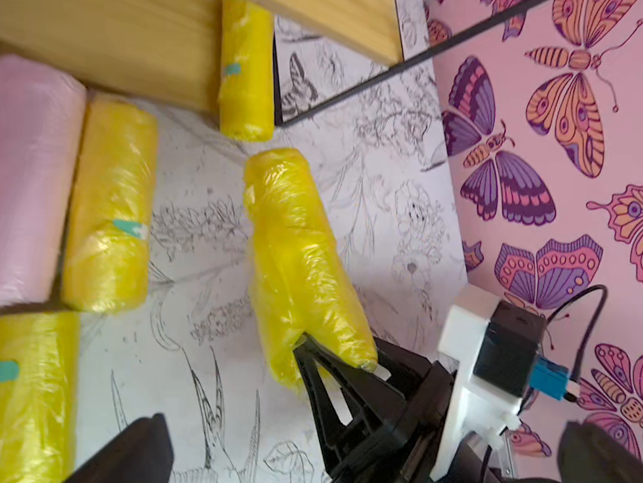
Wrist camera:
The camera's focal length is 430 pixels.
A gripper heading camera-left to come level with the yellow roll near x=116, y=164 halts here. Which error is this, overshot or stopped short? stopped short
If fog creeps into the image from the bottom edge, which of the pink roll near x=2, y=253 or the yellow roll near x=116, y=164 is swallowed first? the pink roll
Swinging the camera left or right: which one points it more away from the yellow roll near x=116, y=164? right
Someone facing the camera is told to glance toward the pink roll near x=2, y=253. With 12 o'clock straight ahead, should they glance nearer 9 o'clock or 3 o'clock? 3 o'clock
